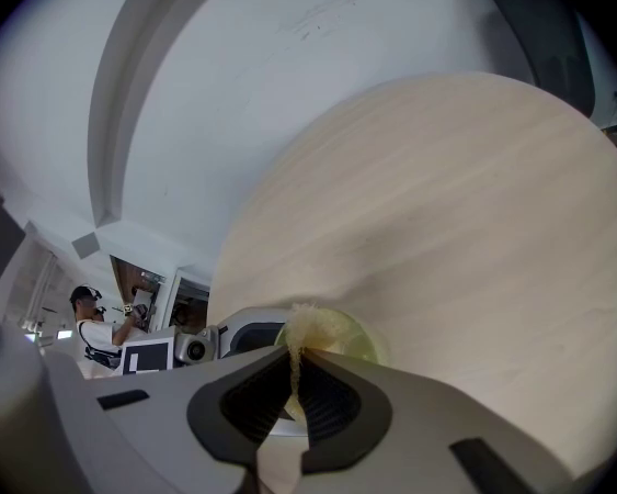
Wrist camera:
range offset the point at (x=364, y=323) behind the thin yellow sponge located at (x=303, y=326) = 79 mm
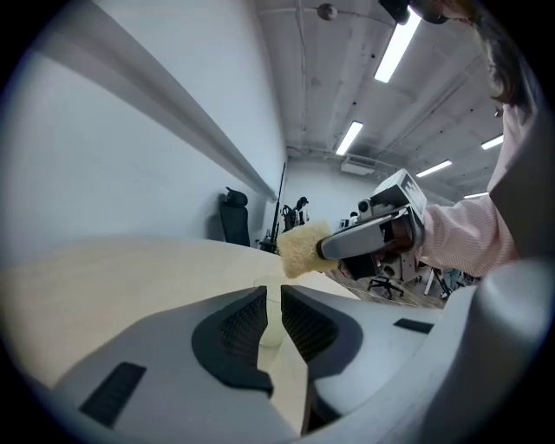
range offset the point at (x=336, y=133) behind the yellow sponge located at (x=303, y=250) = 2621 mm
